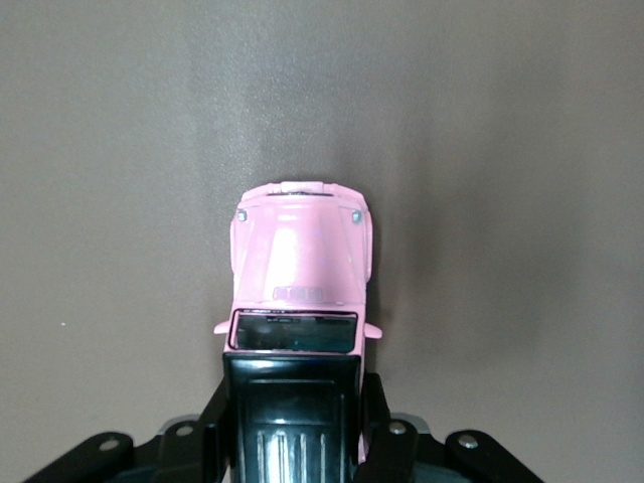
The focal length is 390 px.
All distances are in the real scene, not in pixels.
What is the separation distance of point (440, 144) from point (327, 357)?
8.9 centimetres

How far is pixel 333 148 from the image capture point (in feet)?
0.492

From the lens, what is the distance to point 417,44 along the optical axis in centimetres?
14.1

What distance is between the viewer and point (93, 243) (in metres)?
0.161

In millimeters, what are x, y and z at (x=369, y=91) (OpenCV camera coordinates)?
(17, -58, 145)

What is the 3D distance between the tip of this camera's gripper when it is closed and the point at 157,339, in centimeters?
6.6

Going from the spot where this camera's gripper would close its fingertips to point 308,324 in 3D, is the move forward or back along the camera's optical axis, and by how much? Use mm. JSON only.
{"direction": "back", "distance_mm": 41}

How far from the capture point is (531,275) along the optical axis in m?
0.156

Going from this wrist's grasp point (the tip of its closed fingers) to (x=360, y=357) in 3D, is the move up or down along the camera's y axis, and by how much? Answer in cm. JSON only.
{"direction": "up", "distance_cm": 2.7}

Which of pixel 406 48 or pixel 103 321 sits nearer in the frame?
pixel 406 48

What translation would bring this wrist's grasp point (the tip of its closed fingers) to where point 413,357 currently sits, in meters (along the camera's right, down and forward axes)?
(0.048, -0.015, 0.001)

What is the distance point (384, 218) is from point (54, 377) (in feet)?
0.534

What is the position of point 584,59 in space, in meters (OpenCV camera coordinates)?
(0.094, -0.068, 0.140)

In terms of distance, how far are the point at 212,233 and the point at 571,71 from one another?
0.149m

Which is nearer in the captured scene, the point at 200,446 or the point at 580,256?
the point at 200,446

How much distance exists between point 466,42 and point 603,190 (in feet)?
0.253

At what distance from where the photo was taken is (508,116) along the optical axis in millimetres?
145

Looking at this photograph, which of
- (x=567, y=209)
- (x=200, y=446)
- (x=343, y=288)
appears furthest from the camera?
(x=567, y=209)

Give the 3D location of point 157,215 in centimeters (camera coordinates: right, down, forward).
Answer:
(-6.8, -1.2, 15.8)

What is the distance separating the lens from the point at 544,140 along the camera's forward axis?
0.480ft

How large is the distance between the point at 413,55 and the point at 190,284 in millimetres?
125

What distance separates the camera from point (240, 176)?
153mm

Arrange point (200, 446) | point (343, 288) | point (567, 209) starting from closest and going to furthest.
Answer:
point (200, 446) < point (343, 288) < point (567, 209)

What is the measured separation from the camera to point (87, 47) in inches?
5.76

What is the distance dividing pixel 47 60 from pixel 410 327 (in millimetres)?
177

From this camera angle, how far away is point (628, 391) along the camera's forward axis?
164mm
